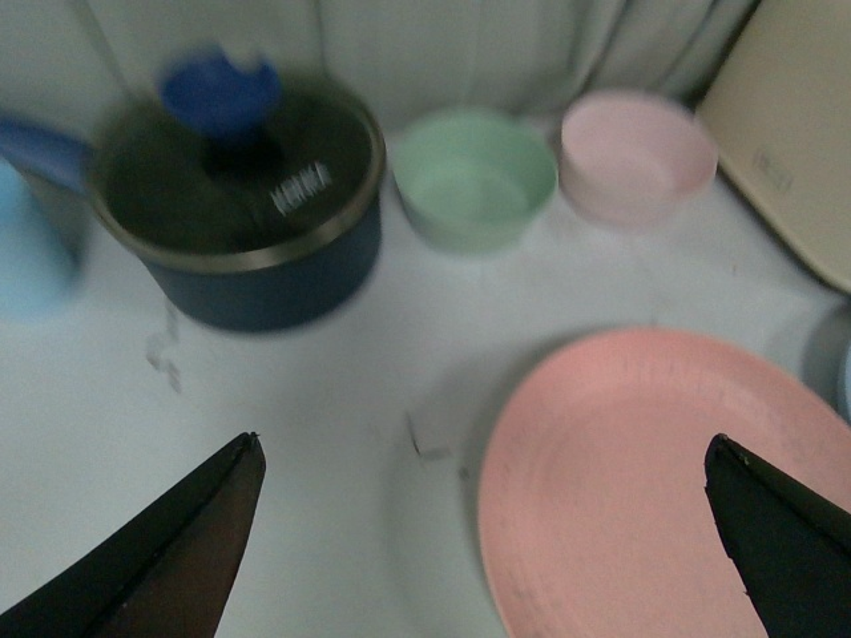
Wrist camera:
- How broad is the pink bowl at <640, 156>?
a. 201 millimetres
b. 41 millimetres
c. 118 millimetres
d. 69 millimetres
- c. 118 millimetres
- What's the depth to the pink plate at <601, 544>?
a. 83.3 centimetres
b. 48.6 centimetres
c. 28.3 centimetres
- c. 28.3 centimetres
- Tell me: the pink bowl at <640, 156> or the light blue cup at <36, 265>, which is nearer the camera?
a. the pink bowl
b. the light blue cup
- b. the light blue cup
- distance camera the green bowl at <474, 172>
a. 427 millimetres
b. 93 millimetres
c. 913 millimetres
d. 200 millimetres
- a. 427 millimetres
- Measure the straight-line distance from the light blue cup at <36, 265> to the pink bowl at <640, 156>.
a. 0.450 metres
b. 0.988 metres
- a. 0.450 metres
